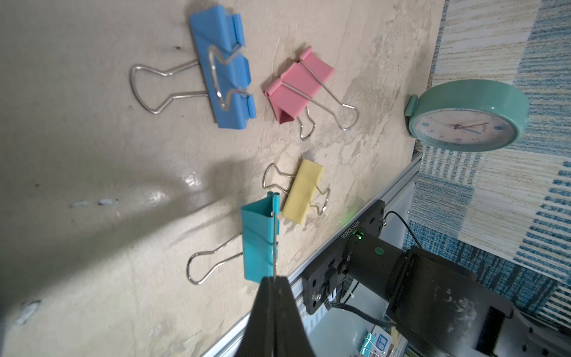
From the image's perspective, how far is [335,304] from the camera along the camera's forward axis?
0.29 metres

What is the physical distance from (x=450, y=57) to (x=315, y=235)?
40.3 cm

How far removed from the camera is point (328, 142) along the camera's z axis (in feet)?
0.64

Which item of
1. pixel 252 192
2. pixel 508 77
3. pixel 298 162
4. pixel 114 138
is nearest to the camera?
pixel 114 138

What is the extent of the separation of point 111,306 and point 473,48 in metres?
0.55

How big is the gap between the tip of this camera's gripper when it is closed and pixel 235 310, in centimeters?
10.2

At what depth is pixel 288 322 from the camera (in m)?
0.06

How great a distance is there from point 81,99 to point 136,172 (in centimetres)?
3.3

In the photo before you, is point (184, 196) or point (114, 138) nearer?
point (114, 138)

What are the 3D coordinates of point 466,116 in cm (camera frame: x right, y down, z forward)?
(25.0, -6.9, 26.0)

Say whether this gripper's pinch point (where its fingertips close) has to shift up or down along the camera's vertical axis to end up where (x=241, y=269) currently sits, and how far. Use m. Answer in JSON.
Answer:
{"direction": "down", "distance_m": 0.022}

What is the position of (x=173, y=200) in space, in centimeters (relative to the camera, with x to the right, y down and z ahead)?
(-5.7, 1.4, 11.1)

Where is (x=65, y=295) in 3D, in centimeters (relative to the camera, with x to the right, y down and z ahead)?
(-9.5, 5.2, 9.0)

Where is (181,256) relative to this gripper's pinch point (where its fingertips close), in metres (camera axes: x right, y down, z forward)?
(-0.058, -0.002, 0.028)

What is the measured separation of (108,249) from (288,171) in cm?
12.2

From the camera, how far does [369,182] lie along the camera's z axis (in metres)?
0.29

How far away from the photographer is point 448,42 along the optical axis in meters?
0.36

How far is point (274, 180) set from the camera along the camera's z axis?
0.523 feet

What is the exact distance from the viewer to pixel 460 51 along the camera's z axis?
35.2 cm

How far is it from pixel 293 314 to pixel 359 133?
0.687ft

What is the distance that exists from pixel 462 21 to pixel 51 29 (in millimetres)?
519

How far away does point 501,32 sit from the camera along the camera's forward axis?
315 millimetres

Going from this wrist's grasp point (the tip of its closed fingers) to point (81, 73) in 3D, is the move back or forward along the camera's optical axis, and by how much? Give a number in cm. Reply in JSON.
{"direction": "back", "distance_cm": 2.0}

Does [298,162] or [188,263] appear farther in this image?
[298,162]

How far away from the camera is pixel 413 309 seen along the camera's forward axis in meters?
0.21

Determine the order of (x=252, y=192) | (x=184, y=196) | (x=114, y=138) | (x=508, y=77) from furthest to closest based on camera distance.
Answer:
(x=508, y=77) → (x=252, y=192) → (x=184, y=196) → (x=114, y=138)
